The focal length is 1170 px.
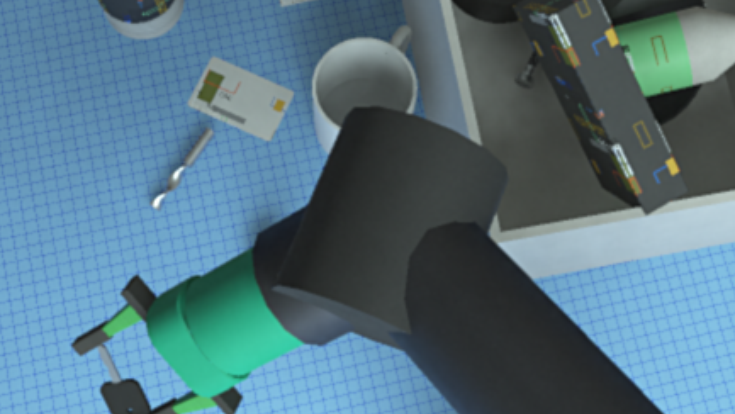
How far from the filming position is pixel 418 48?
106.5cm

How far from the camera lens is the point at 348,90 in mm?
1098

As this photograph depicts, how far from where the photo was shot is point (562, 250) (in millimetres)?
935

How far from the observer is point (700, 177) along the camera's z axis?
108.8cm

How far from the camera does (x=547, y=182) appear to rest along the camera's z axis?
3.553ft

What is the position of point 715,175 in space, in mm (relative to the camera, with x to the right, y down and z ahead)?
(327, -29, 1088)

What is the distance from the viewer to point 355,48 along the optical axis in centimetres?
102.3

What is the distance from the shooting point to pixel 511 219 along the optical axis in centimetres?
107.4

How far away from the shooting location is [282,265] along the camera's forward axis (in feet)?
2.089

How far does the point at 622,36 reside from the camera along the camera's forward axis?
0.924m
